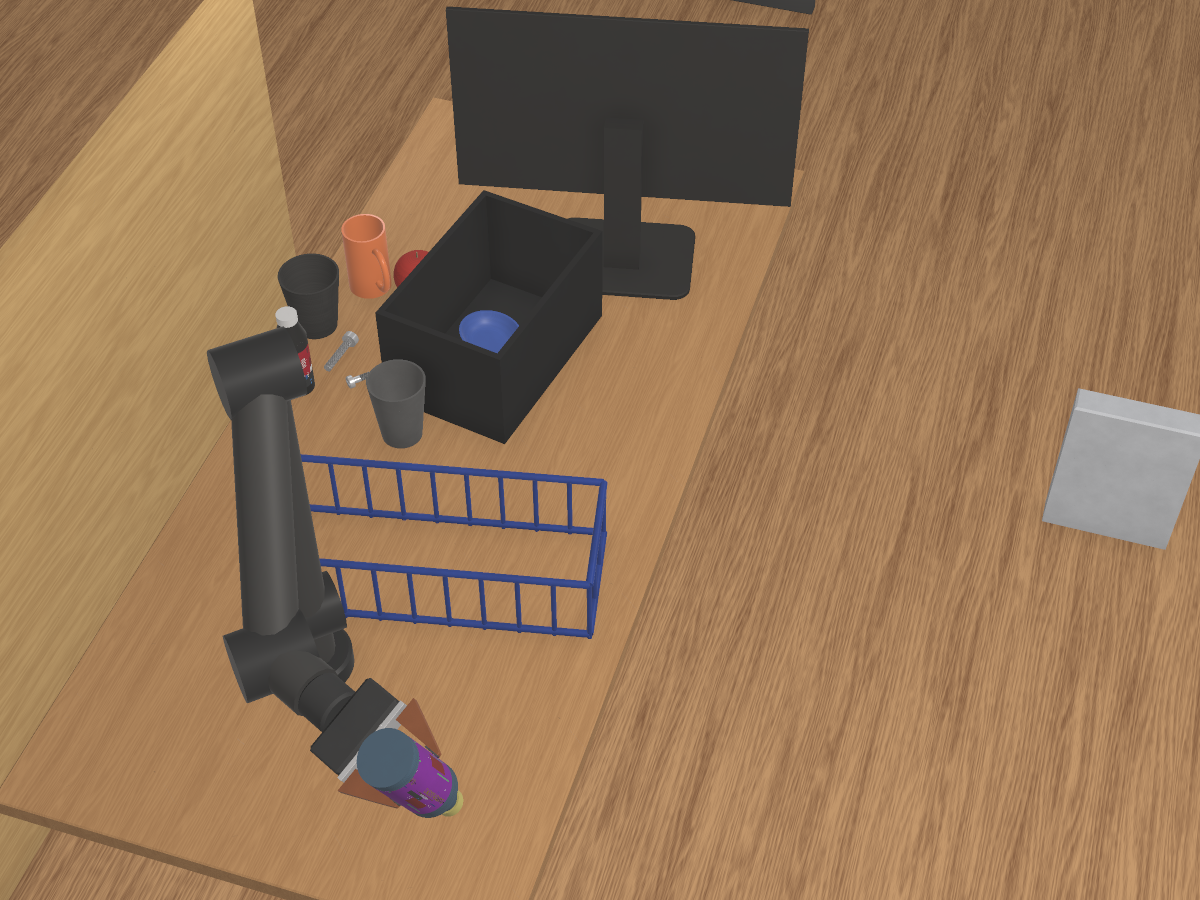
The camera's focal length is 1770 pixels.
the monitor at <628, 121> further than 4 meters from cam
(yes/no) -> No
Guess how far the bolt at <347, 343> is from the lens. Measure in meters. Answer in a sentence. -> As far as I can tell, the bolt at <347, 343> is 2.64 meters from the camera.
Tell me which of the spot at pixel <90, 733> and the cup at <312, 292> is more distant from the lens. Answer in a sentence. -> Of the two, the spot at pixel <90, 733> and the cup at <312, 292>, the farther is the cup at <312, 292>.
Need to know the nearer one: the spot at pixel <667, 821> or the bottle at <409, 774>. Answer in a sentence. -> Of the bottle at <409, 774> and the spot at pixel <667, 821>, the one nearer the lens is the bottle at <409, 774>.
